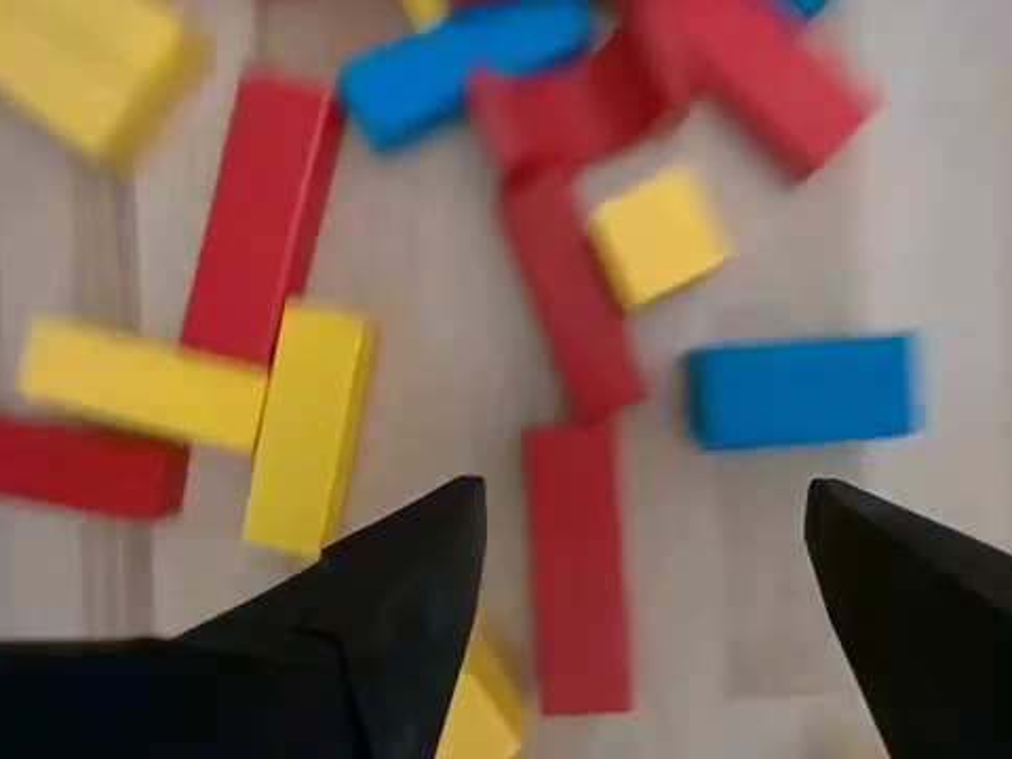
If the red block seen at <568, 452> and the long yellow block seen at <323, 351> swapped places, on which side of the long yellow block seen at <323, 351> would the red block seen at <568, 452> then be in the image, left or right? left
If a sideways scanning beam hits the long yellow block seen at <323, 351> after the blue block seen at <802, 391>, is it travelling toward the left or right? left
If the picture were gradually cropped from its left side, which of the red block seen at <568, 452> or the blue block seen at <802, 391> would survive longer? the blue block
